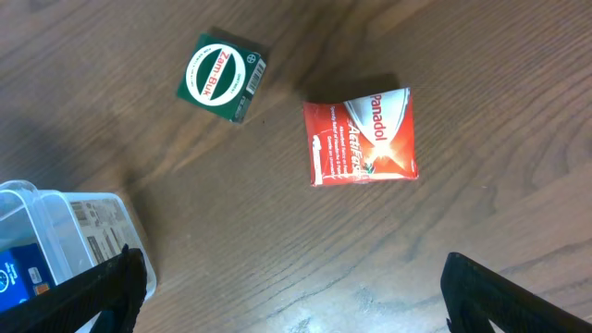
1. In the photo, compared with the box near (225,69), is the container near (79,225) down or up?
down
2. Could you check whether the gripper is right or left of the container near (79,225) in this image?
right
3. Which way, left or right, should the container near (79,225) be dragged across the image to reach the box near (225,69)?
right
